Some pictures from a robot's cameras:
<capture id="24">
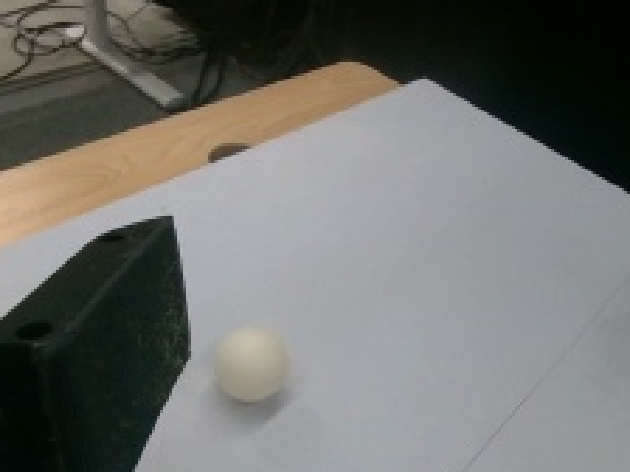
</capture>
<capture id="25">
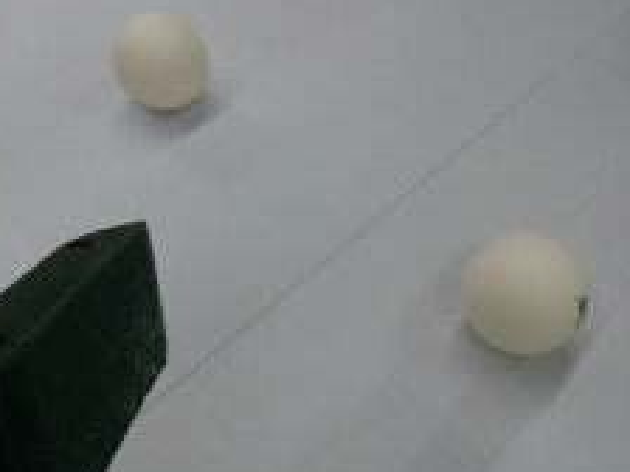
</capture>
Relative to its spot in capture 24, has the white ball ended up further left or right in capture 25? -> Right
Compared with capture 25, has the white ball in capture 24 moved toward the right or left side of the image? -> Left
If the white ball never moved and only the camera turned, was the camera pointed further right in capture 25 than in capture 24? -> No
